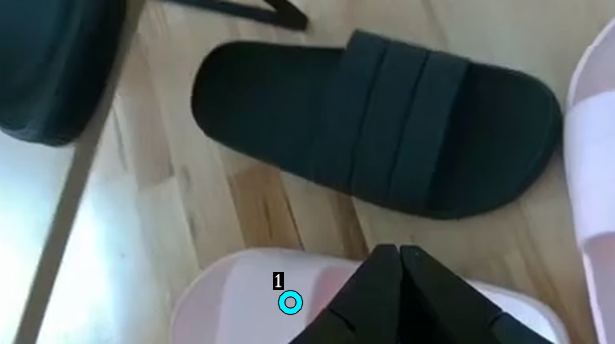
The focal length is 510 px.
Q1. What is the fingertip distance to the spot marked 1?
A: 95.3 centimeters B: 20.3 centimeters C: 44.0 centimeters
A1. B: 20.3 centimeters

